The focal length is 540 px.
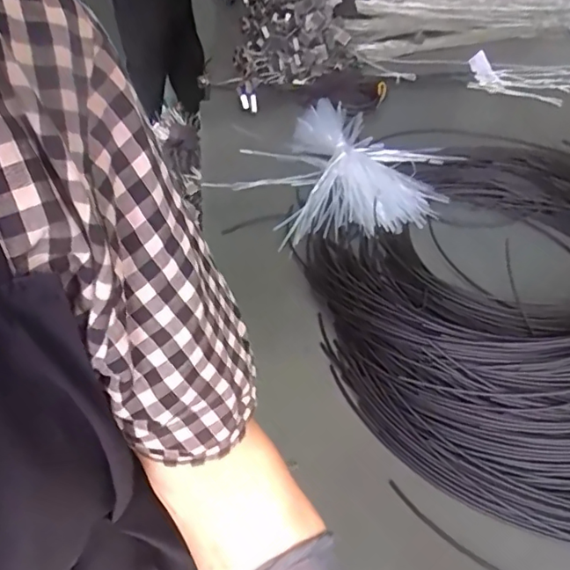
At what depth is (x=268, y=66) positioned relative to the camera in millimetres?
1271

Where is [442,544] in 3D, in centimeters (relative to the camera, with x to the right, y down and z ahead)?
(15.2, 25.0, 51.0)

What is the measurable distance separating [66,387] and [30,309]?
0.131 feet

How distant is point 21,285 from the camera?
0.660 feet

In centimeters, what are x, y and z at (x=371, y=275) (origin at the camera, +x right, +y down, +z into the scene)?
(11.9, -1.2, 73.6)

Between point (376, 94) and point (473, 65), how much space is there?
0.733ft

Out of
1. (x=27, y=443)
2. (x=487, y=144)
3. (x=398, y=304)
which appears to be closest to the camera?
(x=27, y=443)

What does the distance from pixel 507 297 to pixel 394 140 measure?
0.494 meters

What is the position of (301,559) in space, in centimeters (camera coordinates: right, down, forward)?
(1.0, 16.8, 32.5)

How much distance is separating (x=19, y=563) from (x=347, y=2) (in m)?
1.440

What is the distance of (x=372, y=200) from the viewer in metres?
0.854

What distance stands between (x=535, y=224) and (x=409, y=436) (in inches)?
18.28

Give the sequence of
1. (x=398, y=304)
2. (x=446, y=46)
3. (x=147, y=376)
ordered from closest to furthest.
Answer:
(x=147, y=376), (x=398, y=304), (x=446, y=46)

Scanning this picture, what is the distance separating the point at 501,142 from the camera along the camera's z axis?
1051 millimetres

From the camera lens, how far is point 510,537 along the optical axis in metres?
0.508

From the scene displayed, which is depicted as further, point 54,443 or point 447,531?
point 447,531

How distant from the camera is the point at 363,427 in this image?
60.4 centimetres

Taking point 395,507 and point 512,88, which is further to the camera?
point 512,88

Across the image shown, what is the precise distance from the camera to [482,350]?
1.993 ft

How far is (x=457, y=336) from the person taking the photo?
62.8 centimetres

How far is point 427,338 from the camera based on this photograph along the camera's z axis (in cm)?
61.8

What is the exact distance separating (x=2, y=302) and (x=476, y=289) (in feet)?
2.145

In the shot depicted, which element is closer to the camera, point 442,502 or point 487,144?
point 442,502
